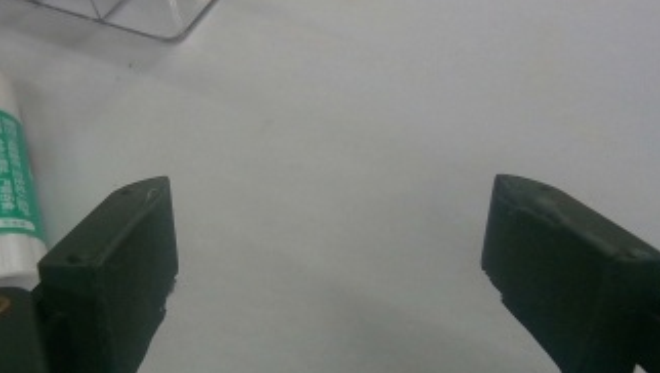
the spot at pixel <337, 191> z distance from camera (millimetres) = 165
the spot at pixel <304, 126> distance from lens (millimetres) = 181
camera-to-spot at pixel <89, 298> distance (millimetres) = 64
